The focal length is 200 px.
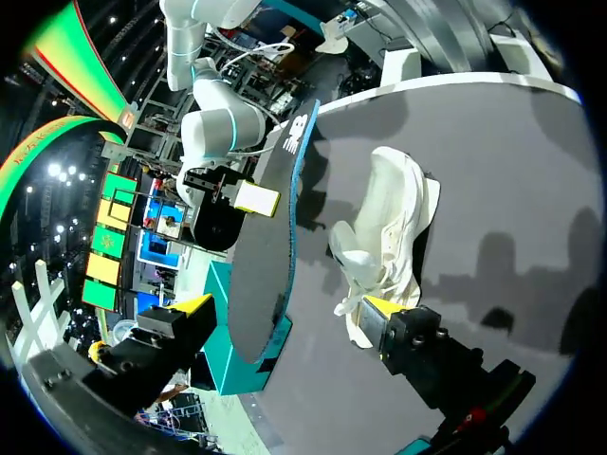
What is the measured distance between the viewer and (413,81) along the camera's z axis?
0.318 m

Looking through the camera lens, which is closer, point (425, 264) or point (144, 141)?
point (425, 264)

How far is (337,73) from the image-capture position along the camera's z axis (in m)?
1.936

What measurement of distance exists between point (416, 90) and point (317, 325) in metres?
0.562

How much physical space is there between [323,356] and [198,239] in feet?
1.072

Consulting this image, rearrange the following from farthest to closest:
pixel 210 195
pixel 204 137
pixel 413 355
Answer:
pixel 204 137 > pixel 210 195 > pixel 413 355

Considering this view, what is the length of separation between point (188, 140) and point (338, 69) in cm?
256.2

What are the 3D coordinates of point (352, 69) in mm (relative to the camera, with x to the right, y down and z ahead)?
(627, -1772, 1684)

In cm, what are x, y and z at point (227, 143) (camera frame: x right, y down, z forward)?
(-13.6, -16.4, 35.4)

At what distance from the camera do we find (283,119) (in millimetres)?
2756

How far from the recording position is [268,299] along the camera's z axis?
0.450 ft

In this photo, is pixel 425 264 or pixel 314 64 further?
pixel 314 64

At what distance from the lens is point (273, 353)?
0.440 metres

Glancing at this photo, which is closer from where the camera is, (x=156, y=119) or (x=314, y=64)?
(x=156, y=119)

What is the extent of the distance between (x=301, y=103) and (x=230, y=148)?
2.634 m

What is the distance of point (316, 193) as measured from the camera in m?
0.505

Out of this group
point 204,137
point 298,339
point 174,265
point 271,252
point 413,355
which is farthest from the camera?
point 174,265

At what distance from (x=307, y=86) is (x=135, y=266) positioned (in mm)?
6888

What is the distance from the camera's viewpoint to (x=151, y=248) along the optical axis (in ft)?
16.980

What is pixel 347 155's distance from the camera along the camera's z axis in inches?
17.55

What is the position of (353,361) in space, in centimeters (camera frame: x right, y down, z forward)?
(10.1, 24.2, 29.1)

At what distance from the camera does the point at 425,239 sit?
26.0 centimetres
